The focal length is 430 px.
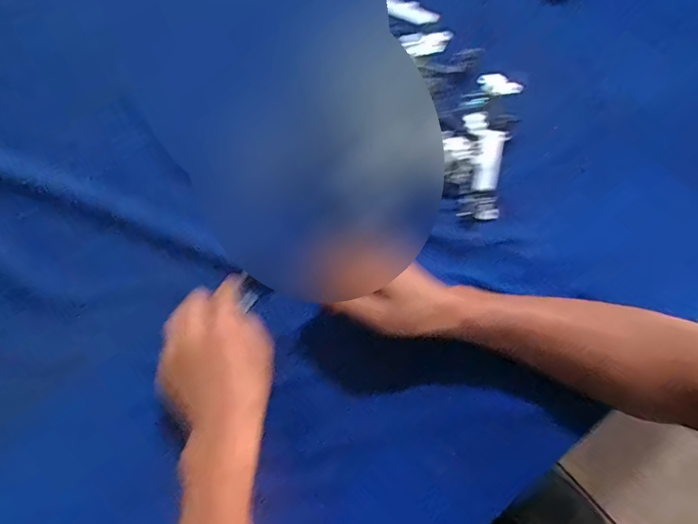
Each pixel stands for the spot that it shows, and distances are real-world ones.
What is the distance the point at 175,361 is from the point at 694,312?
1.38m

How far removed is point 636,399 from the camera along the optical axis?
0.36 meters

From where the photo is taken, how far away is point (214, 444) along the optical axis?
1.134 feet

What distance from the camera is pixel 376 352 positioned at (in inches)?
16.90

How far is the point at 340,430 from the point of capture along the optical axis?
1.419 ft

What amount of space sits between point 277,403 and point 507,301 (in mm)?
245

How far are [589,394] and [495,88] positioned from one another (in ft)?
1.07

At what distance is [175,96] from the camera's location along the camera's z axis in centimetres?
69.8

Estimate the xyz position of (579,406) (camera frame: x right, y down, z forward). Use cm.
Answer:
(20.9, 13.0, 39.3)

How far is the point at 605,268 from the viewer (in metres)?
1.18

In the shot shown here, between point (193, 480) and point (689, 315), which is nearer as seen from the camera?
point (193, 480)

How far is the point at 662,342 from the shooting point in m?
0.36

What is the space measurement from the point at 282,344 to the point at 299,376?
1.46 inches

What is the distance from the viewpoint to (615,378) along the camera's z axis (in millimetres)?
368

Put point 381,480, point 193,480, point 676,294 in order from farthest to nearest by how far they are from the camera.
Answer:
point 676,294
point 381,480
point 193,480

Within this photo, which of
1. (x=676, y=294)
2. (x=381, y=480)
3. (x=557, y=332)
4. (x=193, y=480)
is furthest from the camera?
(x=676, y=294)

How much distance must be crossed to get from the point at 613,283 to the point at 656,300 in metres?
0.13

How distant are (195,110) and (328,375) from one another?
1.618 feet

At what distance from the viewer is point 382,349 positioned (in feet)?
1.40

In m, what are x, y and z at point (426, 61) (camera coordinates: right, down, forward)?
(0.090, -0.234, 0.508)

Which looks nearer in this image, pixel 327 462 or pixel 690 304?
pixel 327 462

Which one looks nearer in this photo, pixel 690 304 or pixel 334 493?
pixel 334 493

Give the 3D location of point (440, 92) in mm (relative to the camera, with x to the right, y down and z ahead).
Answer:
(106, -196, 503)
